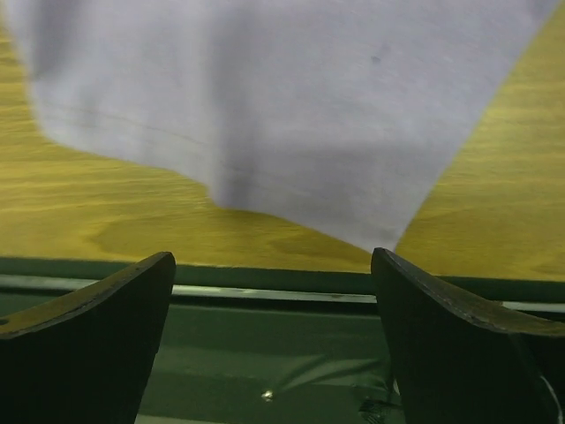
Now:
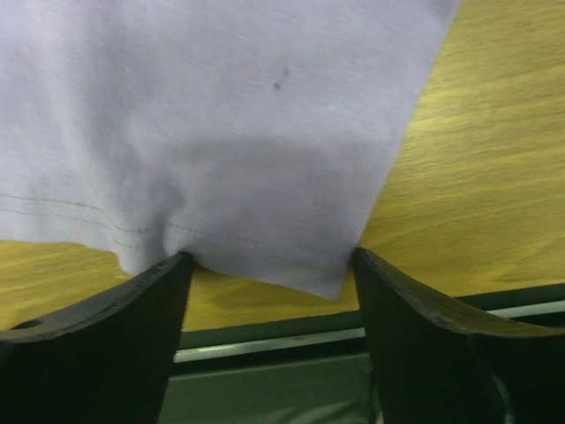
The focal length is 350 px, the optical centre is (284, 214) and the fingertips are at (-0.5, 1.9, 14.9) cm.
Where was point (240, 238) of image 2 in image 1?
[314, 191]
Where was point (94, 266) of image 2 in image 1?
[182, 194]
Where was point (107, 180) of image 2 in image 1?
[215, 121]
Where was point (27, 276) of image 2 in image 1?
[123, 193]
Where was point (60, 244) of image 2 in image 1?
[158, 169]
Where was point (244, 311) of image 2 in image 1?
[298, 257]
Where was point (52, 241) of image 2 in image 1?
[153, 166]
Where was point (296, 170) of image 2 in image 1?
[375, 137]
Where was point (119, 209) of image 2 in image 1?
[221, 147]
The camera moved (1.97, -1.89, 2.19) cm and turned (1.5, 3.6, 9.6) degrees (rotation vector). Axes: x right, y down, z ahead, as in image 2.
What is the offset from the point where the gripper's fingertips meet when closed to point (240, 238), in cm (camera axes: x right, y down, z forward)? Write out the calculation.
Same point in image 1: (314, 191)
Lens distortion: small
With the camera's turn undone = (314, 191) rotated by (-1.5, -3.6, -9.6) degrees = (289, 197)
Shift in x = 289 - 240 = 49 px
Pixels from centre = 289 - 284 = 5 px
Depth = (focal length × move right - pixels from centre × move ahead) / shift = (350 × 1.97 - 5 × 2.19) / 49 = (689.5 - 10.95) / 49 = 678.55 / 49 = 13.8 cm
Right of the camera = (x - centre x) × depth / focal length = (240 - 284) × 13.8 / 350 = -1.7 cm
Down from the camera = (y - centre y) × depth / focal length = (238 - 214) × 13.8 / 350 = 0.9 cm
Offset = (right, down, depth) - fingertips = (-1.7, 0.9, 13.8) - (-0.5, 1.9, 14.9) = (-1.2, -1.0, -1.1) cm
Would closing now pinch that exact spot? maybe
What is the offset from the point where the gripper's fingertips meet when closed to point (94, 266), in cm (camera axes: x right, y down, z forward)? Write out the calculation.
Same point in image 1: (182, 194)
Lens distortion: small
With the camera's turn undone = (182, 194) rotated by (-1.5, -3.6, -9.6) degrees = (157, 222)
Shift in x = 157 - 94 = 63 px
Pixels from centre = 157 - 284 = -127 px
Depth = (focal length × move right - pixels from centre × move ahead) / shift = (350 × 1.97 - (-127) × 2.19) / 63 = (689.5 - (-278.13)) / 63 = 967.63 / 63 = 15.4 cm
Right of the camera = (x - centre x) × depth / focal length = (94 - 284) × 15.4 / 350 = -8.4 cm
Down from the camera = (y - centre y) × depth / focal length = (266 - 214) × 15.4 / 350 = 2.3 cm
Offset = (right, down, depth) - fingertips = (-8.4, 2.3, 15.4) - (-0.5, 1.9, 14.9) = (-7.9, 0.4, 0.5) cm
Would closing now pinch that exact spot? no
